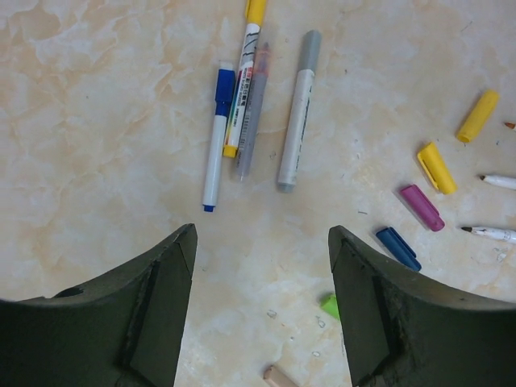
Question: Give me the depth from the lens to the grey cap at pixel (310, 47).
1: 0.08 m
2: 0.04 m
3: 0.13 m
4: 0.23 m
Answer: 4

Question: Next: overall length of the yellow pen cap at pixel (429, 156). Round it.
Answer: 0.04 m.

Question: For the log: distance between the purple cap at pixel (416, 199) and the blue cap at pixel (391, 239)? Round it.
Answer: 0.04 m.

